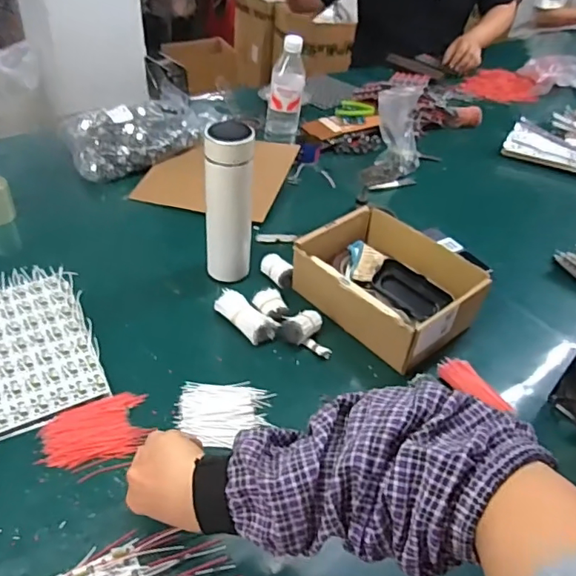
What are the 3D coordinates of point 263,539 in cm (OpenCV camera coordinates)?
(-1.8, 18.1, 36.1)

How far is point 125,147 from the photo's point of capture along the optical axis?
3.285 feet

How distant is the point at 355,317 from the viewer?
2.285 feet

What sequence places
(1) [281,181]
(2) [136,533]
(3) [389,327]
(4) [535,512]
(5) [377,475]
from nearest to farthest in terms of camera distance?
(4) [535,512] → (5) [377,475] → (2) [136,533] → (3) [389,327] → (1) [281,181]

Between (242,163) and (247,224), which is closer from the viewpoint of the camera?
(242,163)

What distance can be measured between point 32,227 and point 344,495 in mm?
817

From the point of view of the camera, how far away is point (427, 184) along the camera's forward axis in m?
1.125

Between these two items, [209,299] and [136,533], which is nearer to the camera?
[136,533]

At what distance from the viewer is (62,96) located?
2.242m

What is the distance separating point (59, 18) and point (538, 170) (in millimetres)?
1847

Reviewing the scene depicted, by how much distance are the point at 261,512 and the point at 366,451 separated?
94 mm

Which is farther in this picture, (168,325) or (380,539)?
(168,325)

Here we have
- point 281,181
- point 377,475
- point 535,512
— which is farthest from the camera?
point 281,181

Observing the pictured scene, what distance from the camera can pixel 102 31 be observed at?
2.121 meters

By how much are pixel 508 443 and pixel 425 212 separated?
0.781m

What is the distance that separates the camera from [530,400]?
0.688 m

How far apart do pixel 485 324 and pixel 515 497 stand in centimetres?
49.2

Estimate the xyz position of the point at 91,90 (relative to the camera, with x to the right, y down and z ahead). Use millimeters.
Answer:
(-871, -865, 2269)

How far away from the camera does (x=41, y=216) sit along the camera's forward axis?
0.946 metres

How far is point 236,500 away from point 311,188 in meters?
0.752

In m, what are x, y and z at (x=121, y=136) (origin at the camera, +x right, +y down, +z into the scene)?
(-0.327, -0.294, 1.007)

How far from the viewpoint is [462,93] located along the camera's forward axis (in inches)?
63.92

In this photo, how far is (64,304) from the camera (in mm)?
710
